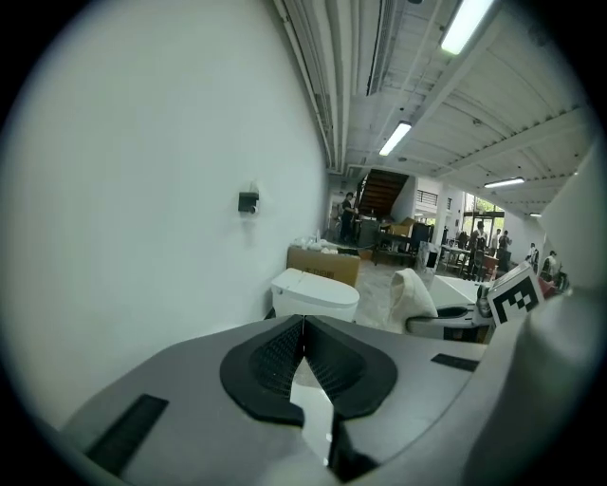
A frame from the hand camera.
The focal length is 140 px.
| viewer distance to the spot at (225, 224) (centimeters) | 65.8 |
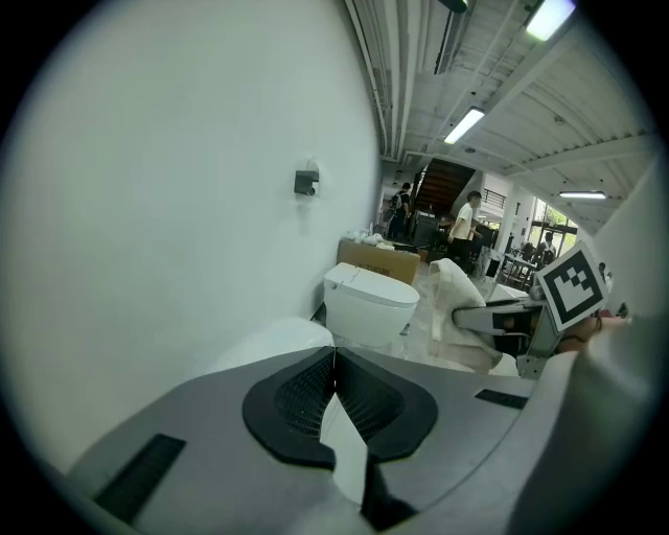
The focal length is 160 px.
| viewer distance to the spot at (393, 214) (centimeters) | 408.0 |
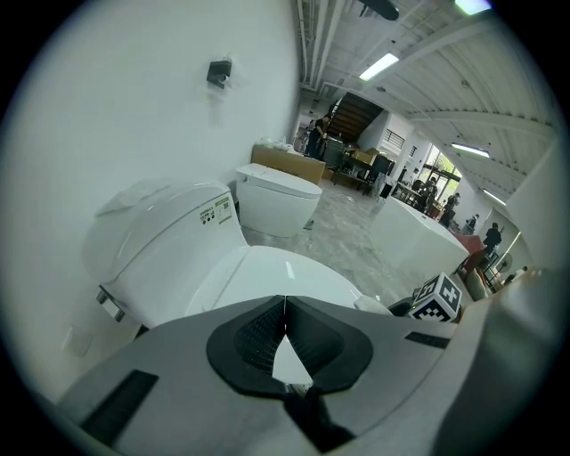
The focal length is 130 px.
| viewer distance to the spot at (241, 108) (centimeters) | 80.4 |
